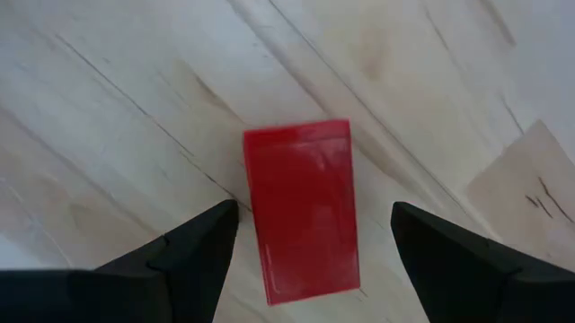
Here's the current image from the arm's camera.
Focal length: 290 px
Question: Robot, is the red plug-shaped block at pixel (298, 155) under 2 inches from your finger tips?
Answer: yep

